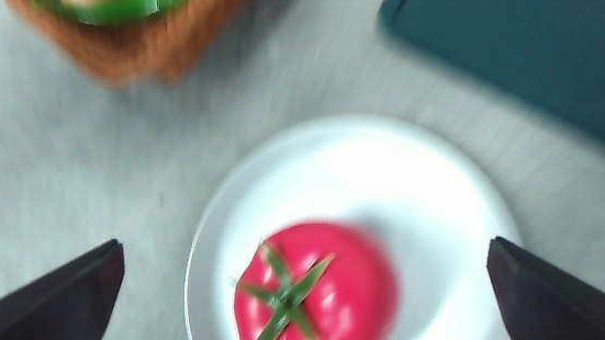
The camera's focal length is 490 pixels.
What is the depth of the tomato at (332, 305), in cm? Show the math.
True span ≈ 7.2 cm
Opposite edges: (246, 270), (389, 329)
Apparent span = √((389 − 246)² + (329 − 270)²) = 155 px
Distance from the camera = focal length × true span / apparent span = 490 × 7.2 / 155 = 22.8 cm
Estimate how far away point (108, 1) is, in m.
0.379
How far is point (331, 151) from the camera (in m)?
0.306
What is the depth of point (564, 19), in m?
0.300
